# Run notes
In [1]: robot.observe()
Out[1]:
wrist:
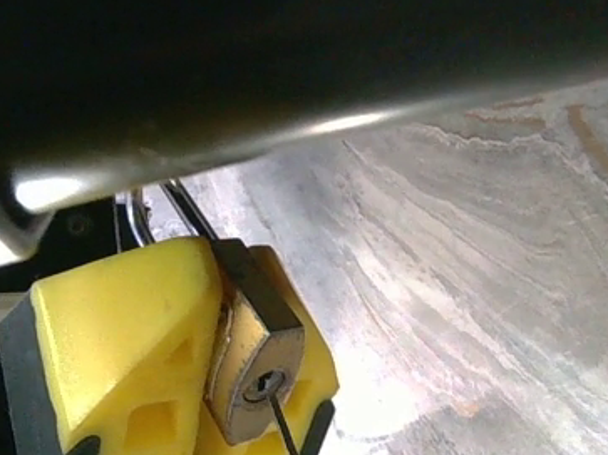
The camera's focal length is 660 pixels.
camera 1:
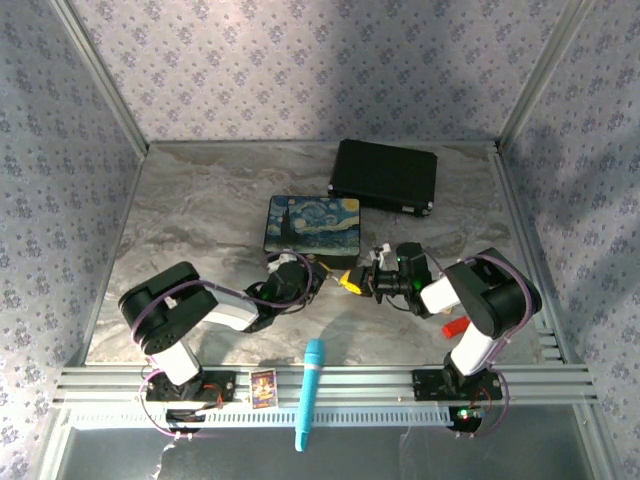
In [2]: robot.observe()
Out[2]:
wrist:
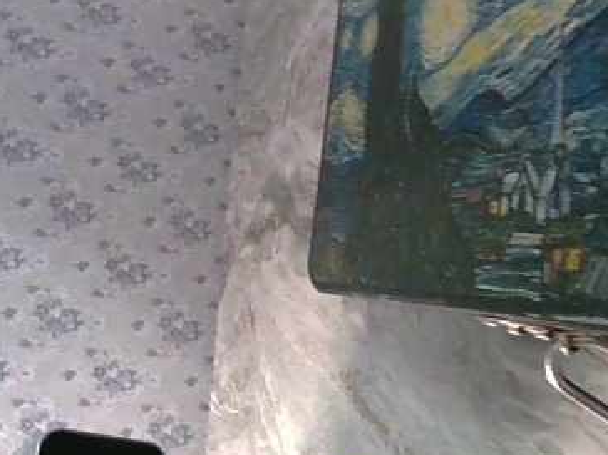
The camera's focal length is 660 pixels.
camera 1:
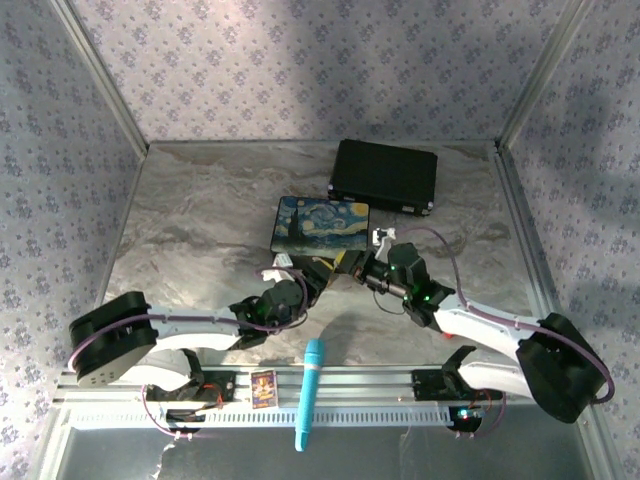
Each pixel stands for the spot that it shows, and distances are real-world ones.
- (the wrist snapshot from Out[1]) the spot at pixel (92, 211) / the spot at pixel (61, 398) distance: 4 inches.
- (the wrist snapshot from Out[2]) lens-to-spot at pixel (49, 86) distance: 28 inches.
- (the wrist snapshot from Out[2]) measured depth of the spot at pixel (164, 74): 30 inches.
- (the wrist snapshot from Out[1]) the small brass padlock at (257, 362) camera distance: 4 inches.
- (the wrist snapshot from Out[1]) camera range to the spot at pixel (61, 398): 4 inches.
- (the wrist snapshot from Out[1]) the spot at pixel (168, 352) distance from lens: 4 inches.
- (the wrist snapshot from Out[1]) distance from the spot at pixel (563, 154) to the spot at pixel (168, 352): 3 inches.
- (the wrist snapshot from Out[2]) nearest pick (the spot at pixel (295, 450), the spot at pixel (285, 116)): The spot at pixel (295, 450).
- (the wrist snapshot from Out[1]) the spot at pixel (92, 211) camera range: 8 inches.
